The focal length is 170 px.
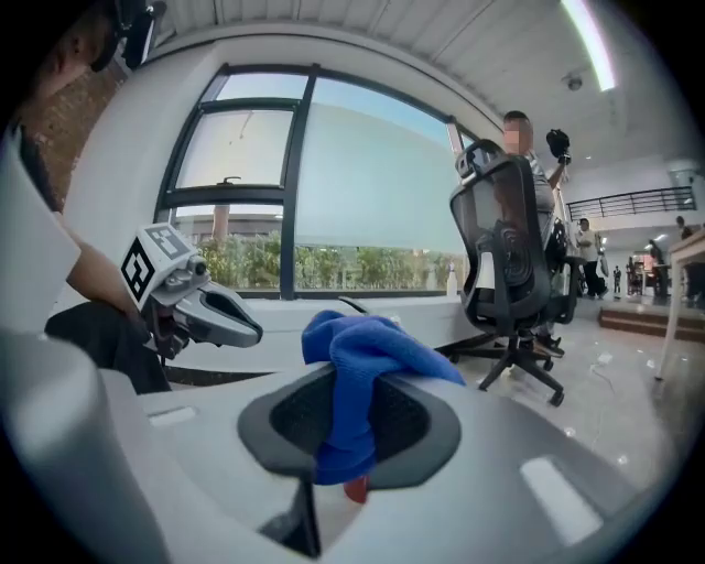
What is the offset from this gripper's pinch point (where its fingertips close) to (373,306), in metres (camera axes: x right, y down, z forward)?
(0.113, 0.071, 0.739)

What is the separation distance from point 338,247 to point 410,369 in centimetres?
109.3

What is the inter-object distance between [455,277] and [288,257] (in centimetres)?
132.3

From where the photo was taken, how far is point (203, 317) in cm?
14.2

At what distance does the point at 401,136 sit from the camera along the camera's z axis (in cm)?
122.1

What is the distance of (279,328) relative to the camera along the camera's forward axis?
688 mm

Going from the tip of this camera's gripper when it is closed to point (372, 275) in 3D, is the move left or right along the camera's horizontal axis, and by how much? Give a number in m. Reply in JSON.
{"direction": "right", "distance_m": 0.153}

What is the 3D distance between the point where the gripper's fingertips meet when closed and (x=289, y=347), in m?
0.702

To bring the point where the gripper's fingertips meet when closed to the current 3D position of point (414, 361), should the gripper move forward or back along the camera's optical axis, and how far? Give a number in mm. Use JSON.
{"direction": "back", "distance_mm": 24}

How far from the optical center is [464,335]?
1.050 meters

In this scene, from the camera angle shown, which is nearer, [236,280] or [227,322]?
[227,322]

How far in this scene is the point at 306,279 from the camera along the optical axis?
3.513 ft

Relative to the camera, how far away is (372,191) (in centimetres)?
116.0

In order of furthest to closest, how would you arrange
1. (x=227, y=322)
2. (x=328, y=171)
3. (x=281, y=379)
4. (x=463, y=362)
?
(x=328, y=171)
(x=463, y=362)
(x=227, y=322)
(x=281, y=379)

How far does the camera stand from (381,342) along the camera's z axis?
8.9 centimetres

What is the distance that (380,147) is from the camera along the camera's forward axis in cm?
115.6

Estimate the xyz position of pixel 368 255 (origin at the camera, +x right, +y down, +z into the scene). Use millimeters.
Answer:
(111, -203, 1205)

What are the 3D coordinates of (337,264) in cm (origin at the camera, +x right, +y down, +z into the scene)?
(-10.8, -12.2, 113.7)

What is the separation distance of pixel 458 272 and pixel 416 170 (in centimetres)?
105.6

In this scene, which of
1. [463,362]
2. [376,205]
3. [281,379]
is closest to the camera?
[281,379]

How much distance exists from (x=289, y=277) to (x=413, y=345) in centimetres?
93.9

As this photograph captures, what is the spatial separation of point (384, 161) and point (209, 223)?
54.27 inches

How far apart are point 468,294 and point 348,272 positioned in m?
0.760

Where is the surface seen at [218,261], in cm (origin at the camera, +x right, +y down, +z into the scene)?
(-86.4, -13.5, 89.6)

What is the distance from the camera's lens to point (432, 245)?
4.520 ft

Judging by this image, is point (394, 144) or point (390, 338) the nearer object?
point (390, 338)

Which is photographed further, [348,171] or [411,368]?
[348,171]
